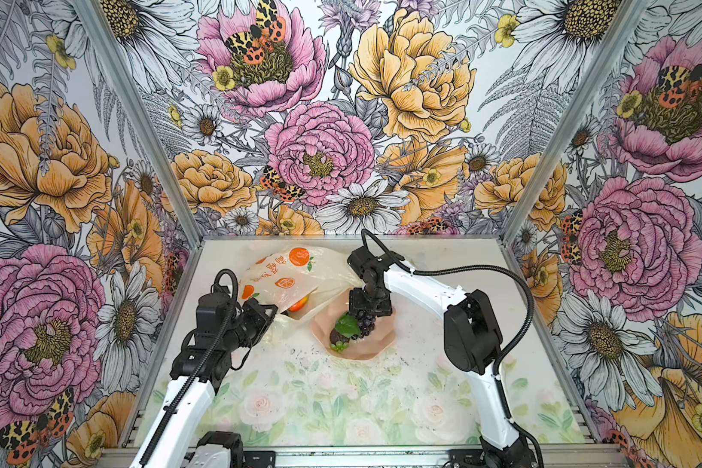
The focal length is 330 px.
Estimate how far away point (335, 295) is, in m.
0.944
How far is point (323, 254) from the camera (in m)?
0.964
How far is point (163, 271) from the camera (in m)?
1.059
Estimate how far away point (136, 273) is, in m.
0.921
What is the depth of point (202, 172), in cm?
107.9
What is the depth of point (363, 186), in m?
1.118
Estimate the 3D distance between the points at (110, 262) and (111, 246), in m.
0.042
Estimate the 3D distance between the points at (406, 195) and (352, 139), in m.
0.287
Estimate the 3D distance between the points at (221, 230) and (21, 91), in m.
0.717
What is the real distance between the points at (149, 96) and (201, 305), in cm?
67.8
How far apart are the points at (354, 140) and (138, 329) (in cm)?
83.5
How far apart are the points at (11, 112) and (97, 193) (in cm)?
22.6
